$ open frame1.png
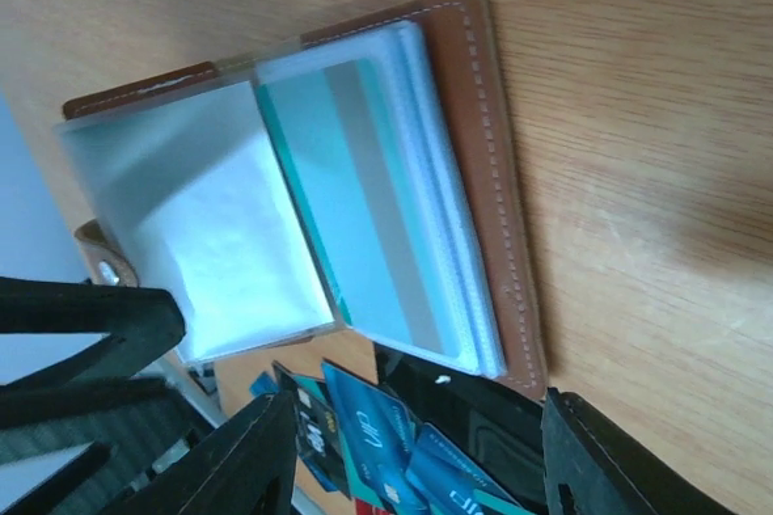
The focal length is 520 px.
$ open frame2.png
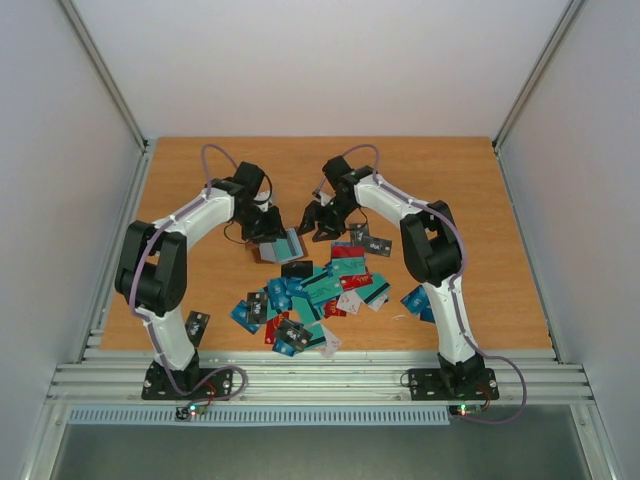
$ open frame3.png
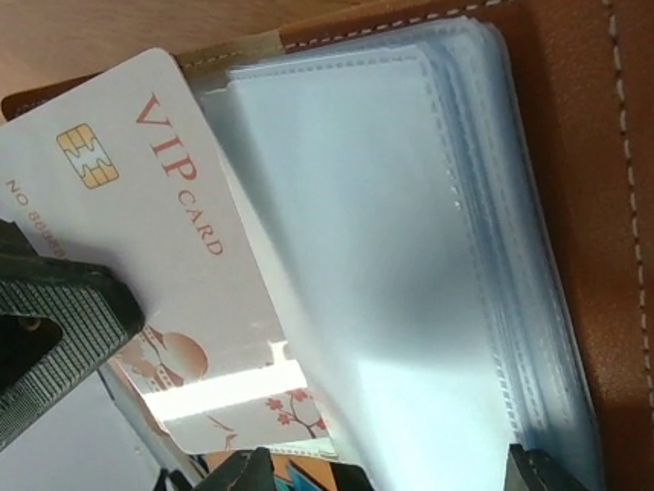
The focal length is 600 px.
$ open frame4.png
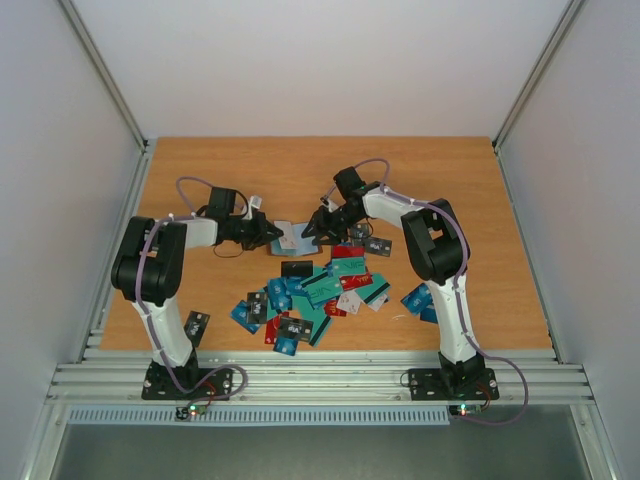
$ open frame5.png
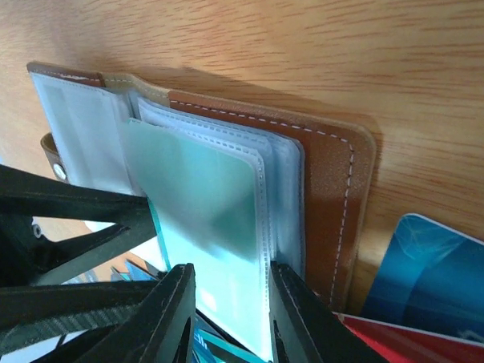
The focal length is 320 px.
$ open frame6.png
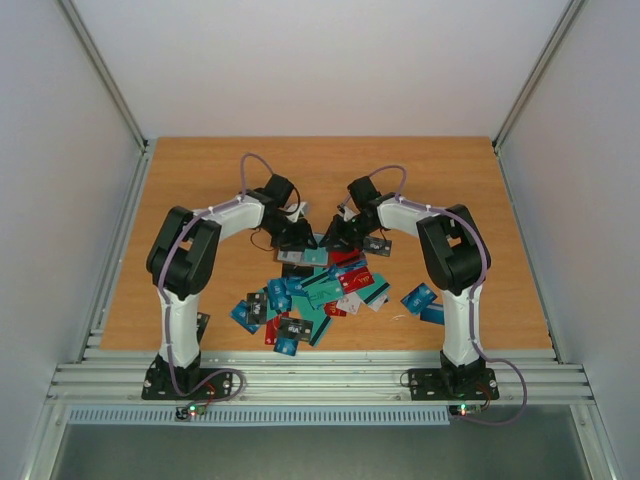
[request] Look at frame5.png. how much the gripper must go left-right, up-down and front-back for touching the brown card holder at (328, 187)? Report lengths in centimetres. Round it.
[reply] It needs 2 cm right, 4 cm up and 1 cm back.
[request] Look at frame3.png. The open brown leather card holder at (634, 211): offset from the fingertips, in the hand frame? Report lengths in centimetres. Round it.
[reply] 3 cm right, 5 cm up and 1 cm back in the hand's frame.
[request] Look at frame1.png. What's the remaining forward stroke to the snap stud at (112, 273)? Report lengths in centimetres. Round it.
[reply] It's 9 cm.
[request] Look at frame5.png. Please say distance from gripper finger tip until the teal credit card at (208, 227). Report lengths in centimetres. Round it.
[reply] Close to 2 cm.
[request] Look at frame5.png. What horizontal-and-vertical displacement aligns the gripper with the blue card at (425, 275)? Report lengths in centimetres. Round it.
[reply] Roughly 4 cm right and 2 cm up.
